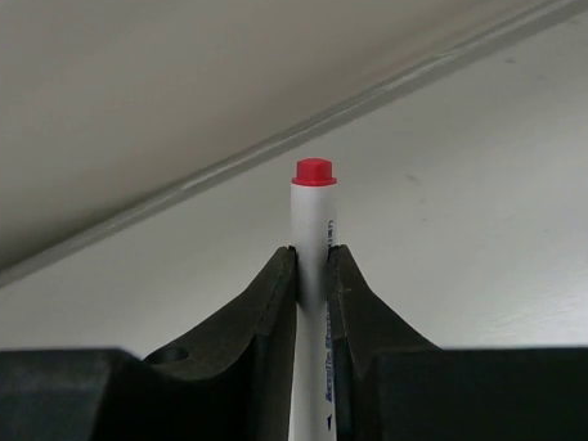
**What depth does the camera see point (488,232) at?
a. 131.0 cm
b. 47.1 cm
c. 78.6 cm**
b. 47.1 cm

**Find which of point (101,377) and point (529,125) lies farther from the camera.
a. point (101,377)
b. point (529,125)**
b. point (529,125)

**Camera-to-point (552,136) range?
a. 85.1 cm
b. 48.3 cm**
b. 48.3 cm

**Need to know if point (257,374) is further from the camera than point (79,156).
a. No
b. Yes**
a. No

**How far into the scene is point (300,414), counting from the camera?
a. 15.5 cm
b. 31.9 cm**
a. 15.5 cm

